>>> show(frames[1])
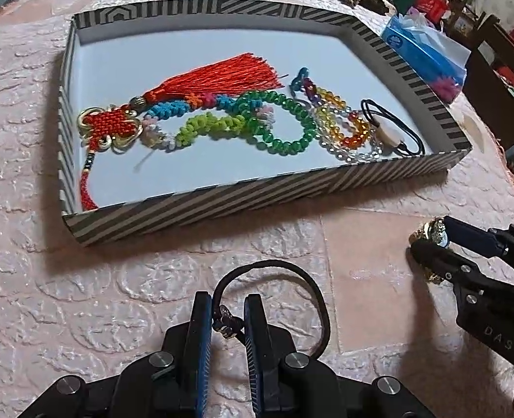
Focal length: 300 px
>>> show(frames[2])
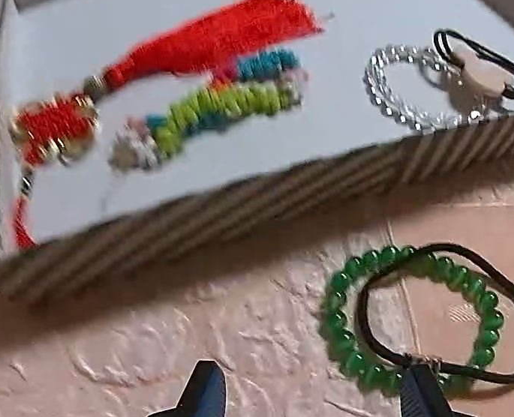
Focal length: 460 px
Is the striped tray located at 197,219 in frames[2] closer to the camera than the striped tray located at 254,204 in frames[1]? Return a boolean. True
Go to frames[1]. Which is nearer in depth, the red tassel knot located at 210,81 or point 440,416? point 440,416
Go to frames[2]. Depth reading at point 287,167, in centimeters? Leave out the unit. 14.2
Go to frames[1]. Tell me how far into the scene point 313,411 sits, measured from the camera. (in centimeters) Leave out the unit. 5.9
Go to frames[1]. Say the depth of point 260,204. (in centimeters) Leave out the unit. 17.3
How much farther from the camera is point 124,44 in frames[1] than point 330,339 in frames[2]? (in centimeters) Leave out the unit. 8.7
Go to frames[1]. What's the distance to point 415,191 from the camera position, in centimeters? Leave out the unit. 23.1
